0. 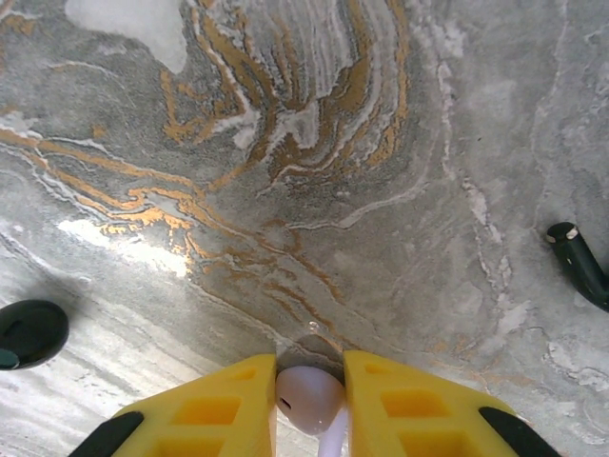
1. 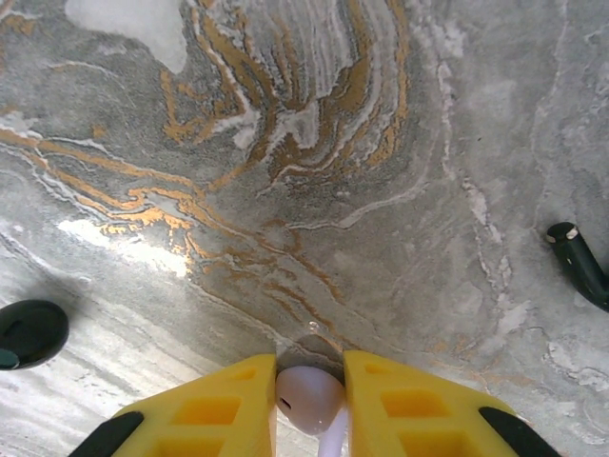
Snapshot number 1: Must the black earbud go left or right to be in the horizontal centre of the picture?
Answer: Right.
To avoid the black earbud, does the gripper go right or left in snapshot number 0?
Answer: Right.
